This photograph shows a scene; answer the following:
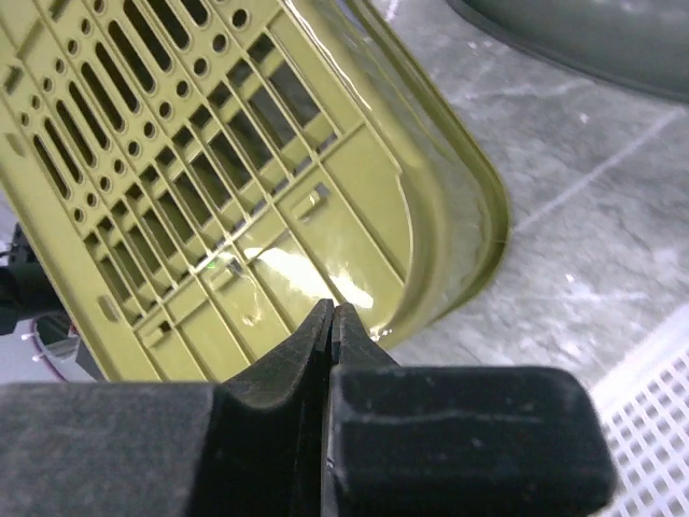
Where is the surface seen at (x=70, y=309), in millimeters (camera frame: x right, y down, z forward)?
(-181, 35, 268)

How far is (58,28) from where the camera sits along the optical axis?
0.826 ft

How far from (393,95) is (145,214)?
0.15 m

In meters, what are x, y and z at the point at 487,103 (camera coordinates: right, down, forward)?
(0.097, -0.109, 0.303)

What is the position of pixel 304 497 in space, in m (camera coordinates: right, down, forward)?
(-0.007, 0.037, 0.064)

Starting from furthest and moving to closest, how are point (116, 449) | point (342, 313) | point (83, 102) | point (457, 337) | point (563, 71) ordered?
point (457, 337)
point (563, 71)
point (83, 102)
point (342, 313)
point (116, 449)

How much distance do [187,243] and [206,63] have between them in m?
0.09

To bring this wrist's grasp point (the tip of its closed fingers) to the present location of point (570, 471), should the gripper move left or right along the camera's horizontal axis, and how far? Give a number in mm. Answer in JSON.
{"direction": "right", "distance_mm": 19}

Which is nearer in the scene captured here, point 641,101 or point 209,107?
point 209,107

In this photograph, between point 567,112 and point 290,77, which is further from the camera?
point 567,112

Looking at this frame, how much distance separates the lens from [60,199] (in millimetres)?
267

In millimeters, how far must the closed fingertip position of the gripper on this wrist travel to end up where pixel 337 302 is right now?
52

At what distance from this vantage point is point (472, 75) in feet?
1.00

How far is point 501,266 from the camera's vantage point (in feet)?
1.02

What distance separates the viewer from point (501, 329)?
317 mm

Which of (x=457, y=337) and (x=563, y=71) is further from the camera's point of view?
(x=457, y=337)

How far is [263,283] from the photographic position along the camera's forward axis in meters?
0.22

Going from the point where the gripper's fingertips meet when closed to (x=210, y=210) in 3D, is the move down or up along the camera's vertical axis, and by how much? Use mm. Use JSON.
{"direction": "up", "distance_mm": 40}

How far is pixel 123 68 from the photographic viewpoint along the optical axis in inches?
9.22

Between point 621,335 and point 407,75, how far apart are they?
0.738ft

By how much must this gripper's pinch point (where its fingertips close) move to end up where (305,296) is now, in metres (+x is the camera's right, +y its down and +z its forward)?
(-0.020, 0.003, 0.059)

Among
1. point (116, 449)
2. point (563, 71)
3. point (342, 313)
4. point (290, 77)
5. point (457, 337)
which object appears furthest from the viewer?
point (457, 337)

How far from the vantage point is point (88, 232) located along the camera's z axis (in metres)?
0.26

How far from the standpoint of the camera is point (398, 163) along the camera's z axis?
0.18 meters

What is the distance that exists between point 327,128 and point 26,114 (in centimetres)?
22.1

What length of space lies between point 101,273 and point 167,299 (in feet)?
0.18

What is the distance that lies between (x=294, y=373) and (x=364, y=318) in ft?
0.39
